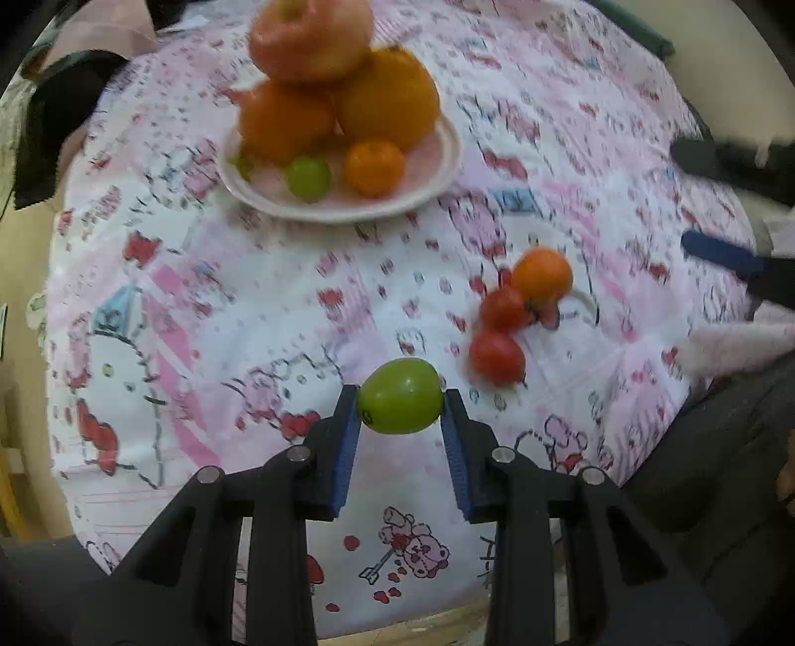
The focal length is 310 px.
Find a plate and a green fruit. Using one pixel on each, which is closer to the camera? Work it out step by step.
Plate: pixel (437, 168), depth ≈ 21.7 cm
Green fruit: pixel (400, 396), depth ≈ 10.7 cm
Depths: 10.7 < 21.7
Closer to the camera: green fruit
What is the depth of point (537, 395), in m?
0.18
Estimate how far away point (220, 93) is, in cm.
23.4
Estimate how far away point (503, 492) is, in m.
0.07
